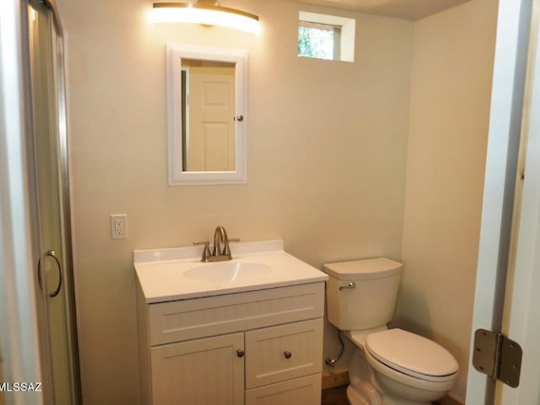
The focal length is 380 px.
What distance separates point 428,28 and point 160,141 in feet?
5.51

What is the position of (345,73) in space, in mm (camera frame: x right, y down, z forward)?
(436, -746, 2208)

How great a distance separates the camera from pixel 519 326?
0.64m

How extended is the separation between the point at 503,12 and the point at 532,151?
0.79 ft

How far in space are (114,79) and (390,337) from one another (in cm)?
189

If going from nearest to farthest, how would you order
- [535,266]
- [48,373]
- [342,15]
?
1. [535,266]
2. [48,373]
3. [342,15]

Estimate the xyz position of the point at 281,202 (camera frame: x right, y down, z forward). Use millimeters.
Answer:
(66, 3, 2141)

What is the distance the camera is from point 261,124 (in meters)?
2.04

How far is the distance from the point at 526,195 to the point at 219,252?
4.99 ft

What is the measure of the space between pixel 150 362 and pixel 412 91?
6.87 feet

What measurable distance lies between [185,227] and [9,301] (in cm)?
139

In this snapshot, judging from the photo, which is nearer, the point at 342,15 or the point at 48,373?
the point at 48,373

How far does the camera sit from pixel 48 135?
117cm

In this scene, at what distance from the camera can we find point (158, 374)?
147 centimetres

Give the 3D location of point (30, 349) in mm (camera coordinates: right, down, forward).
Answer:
(-375, 231, 587)

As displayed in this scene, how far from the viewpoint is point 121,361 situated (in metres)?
1.88

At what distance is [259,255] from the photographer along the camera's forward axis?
207cm

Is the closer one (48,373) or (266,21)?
(48,373)

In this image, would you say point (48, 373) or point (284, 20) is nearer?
point (48, 373)

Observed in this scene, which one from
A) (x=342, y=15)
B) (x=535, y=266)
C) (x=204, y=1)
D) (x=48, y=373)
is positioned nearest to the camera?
(x=535, y=266)

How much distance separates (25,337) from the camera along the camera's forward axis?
22.6 inches

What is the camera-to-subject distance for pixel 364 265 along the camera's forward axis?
7.42ft

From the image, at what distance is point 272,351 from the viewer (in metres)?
1.66
